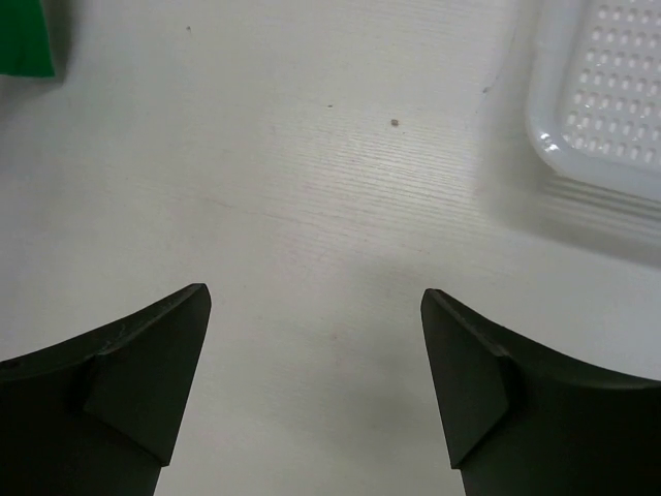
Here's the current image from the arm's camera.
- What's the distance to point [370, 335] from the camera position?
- 32.8 centimeters
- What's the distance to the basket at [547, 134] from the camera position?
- 21.1 centimeters
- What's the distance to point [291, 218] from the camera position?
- 34.2 centimeters
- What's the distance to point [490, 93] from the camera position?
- 31.1 centimeters
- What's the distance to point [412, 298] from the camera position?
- 32.1 centimeters
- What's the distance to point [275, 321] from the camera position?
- 34.4 centimeters
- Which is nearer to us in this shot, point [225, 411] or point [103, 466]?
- Point [103, 466]
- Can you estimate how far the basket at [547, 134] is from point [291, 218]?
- 20.0 centimeters
